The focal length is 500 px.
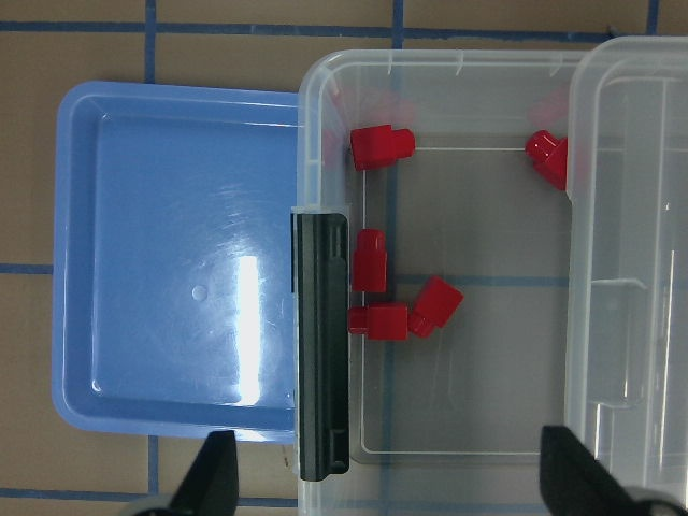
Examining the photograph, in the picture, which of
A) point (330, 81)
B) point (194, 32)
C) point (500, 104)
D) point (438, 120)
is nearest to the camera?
point (330, 81)

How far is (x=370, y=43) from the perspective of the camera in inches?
18.62

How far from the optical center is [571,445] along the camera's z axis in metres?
0.131

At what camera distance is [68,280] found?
46.4cm

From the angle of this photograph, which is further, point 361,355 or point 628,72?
point 361,355

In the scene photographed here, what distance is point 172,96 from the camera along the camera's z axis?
0.451 m

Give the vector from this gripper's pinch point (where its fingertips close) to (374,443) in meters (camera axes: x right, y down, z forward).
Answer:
(0.015, 0.124, 0.334)

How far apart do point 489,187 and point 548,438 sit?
1.204 ft

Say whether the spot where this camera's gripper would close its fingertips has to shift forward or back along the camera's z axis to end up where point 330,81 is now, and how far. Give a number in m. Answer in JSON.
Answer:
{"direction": "forward", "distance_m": 0.152}

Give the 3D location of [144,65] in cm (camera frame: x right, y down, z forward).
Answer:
(-19.3, -18.6, 47.5)

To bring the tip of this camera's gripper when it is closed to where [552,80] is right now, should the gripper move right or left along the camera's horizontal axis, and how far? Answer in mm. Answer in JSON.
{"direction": "right", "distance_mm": 123}

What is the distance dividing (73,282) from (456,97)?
38.0cm

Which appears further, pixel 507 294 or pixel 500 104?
pixel 507 294

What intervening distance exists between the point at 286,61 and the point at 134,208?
203mm

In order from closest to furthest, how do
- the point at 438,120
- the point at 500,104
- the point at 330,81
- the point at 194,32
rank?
the point at 330,81, the point at 500,104, the point at 438,120, the point at 194,32

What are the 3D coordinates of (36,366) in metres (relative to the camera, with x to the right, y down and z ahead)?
(-0.311, 0.106, 0.498)

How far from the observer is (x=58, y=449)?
50.5cm

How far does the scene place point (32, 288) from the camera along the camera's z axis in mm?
492

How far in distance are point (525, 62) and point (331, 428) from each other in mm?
257

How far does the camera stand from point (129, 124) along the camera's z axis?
477mm

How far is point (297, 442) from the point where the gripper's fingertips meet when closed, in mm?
180

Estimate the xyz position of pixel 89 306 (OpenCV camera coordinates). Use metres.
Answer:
(-0.251, 0.046, 0.486)

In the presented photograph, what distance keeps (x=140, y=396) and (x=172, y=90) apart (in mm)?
296

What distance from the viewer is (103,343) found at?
19.41 inches

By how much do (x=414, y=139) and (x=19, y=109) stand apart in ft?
1.246

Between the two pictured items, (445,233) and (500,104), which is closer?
(500,104)

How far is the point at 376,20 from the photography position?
1.545ft
